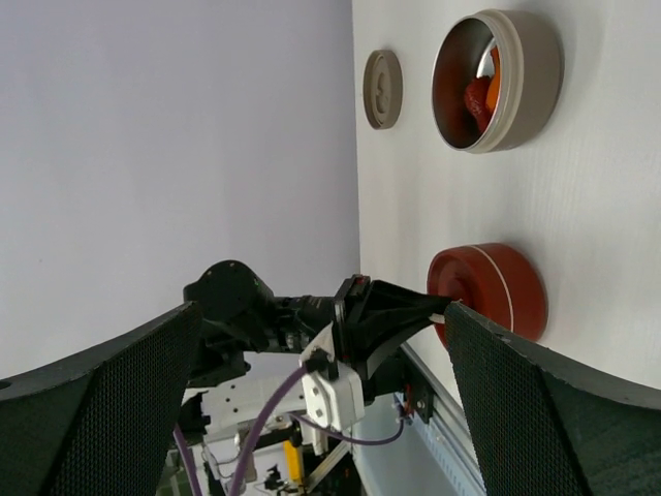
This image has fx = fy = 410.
How far do I need to slide sideways to line up with the lunch box at <501, 78>, in mm? 133 right
Distance the end effector must still advance to draw even with the lunch box at <501, 78>, in mm? 213
